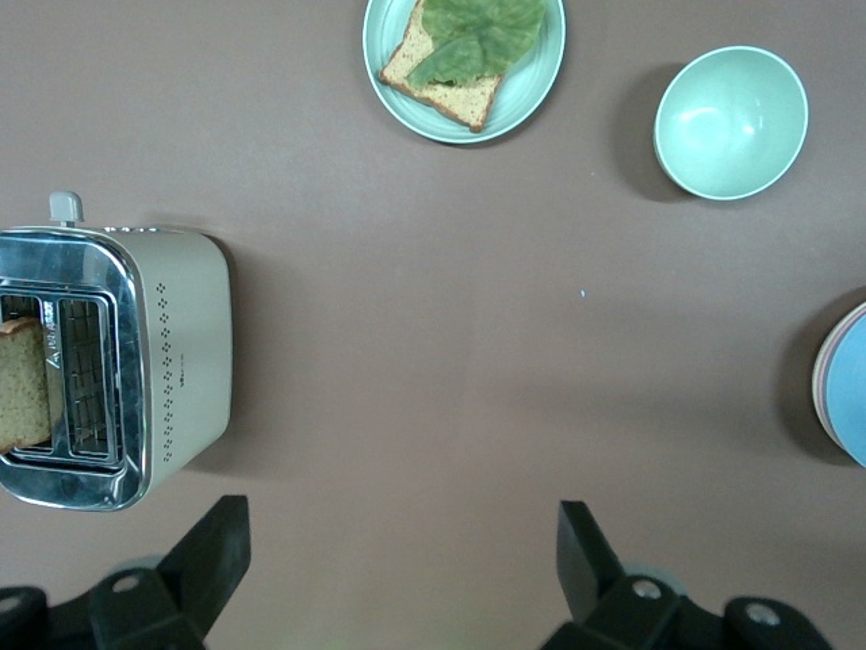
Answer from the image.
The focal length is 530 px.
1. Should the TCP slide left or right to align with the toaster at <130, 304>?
left
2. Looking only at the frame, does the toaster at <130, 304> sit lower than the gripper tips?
no
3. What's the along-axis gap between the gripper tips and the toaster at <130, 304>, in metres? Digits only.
0.272
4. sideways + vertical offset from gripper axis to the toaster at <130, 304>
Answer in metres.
0.243 left, 0.061 up
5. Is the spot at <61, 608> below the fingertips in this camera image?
yes
